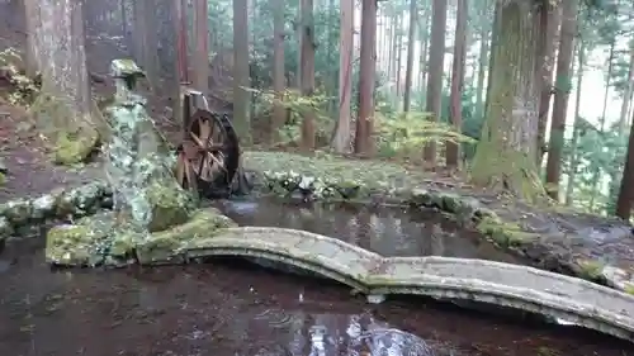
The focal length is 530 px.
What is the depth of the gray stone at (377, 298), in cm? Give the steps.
Edge pixels: (366, 298), (386, 298)
Physical size: about 20.1 cm
Size in the image = 386 - 366 = 20 px
Depth = focal length * physical size / size in the image = 530 * 20.1 / 20 = 532.6 cm
